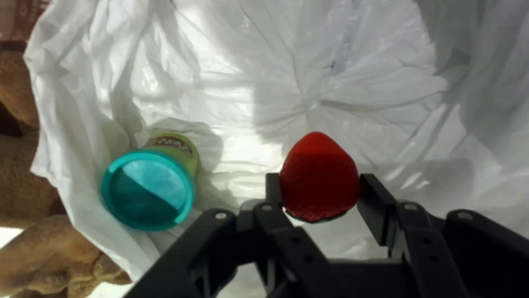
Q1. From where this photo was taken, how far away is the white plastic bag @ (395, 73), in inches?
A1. 7.5 in

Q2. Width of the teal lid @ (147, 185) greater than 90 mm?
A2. nope

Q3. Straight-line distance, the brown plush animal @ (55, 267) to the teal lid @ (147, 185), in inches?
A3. 2.2 in

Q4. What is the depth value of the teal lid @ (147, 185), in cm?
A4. 17.2 cm

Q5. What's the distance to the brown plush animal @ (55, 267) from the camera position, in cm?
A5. 14.4 cm

